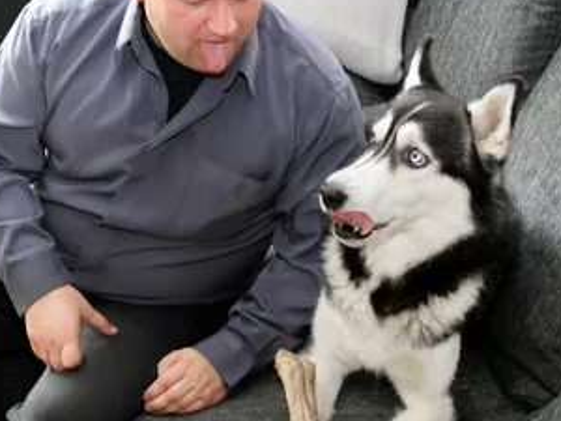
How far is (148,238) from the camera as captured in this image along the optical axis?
181 cm

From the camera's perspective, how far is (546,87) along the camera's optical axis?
6.06ft

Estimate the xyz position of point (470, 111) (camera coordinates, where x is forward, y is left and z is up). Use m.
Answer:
(1.59, -0.29, 0.15)

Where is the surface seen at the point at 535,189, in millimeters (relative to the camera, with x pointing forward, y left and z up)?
(1690, -422, 34)

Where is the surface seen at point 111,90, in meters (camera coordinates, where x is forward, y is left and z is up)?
(1.77, 0.29, 0.21)

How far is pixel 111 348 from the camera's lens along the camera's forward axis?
1.71m

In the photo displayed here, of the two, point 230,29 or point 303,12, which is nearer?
point 230,29

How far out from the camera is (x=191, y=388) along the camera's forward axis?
1.65 m

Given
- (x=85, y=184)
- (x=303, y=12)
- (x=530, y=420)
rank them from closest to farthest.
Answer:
(x=530, y=420) < (x=85, y=184) < (x=303, y=12)

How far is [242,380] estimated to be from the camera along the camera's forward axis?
1.76 metres

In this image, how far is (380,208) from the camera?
1.57 m

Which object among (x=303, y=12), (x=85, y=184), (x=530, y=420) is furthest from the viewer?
(x=303, y=12)

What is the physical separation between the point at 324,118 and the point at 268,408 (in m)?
0.51

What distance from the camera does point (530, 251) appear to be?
1643 mm

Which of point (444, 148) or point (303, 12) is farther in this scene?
point (303, 12)

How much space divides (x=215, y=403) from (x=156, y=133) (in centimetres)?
47

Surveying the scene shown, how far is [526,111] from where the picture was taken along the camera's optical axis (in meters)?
1.88

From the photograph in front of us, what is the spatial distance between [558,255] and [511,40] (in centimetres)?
59

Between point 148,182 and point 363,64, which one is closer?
point 148,182

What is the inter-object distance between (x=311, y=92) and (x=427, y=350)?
1.63 feet

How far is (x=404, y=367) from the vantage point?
66.0 inches

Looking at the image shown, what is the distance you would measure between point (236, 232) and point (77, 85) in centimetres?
38

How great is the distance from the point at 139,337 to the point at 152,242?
0.17 meters
